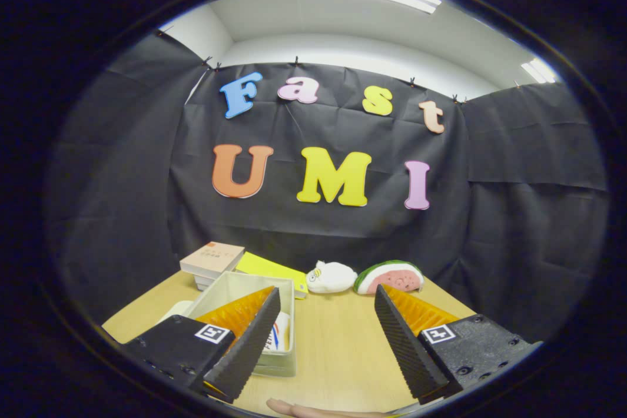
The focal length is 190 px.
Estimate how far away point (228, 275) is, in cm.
40.9
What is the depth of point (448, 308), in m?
0.467
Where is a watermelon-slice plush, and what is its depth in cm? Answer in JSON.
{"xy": [392, 276], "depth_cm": 63.2}
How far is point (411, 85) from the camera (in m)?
0.890
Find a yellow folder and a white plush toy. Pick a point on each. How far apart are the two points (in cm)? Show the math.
Yellow folder: pixel (271, 268), depth ~ 62.3 cm
White plush toy: pixel (330, 278), depth ~ 61.0 cm
Difference in the image plane ~ 21.1 cm
Depth difference = 62.3 - 61.0 = 1.3 cm
Total distance = sqrt(difference in the image plane**2 + depth difference**2) = sqrt(21.1**2 + 1.3**2) = 21.1 cm
